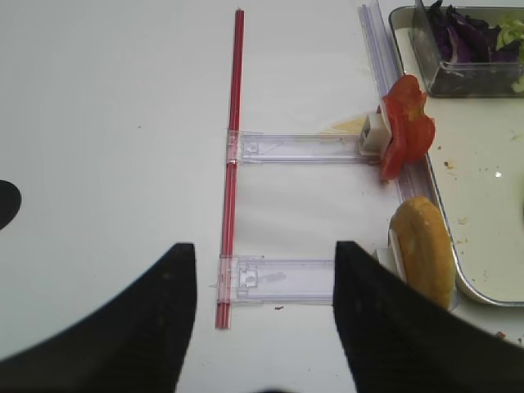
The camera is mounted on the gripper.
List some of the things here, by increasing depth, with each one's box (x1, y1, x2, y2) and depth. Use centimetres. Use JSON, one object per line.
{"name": "bread bun", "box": [391, 196, 455, 309], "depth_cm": 25.7}
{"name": "red rod", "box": [215, 9, 244, 329], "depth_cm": 31.8}
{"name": "red tomato slice", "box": [381, 97, 406, 180], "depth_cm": 34.8}
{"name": "black round object", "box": [0, 180, 21, 230], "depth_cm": 37.4}
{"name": "red tomato slice", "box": [384, 75, 435, 163], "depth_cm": 38.3}
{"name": "white tray", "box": [390, 8, 524, 306], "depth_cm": 40.2}
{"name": "clear plastic rail", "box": [237, 132, 379, 165], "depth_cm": 40.7}
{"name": "clear plastic container", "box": [412, 0, 524, 97], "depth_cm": 43.1}
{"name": "purple lettuce", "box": [427, 0, 521, 63], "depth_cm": 45.0}

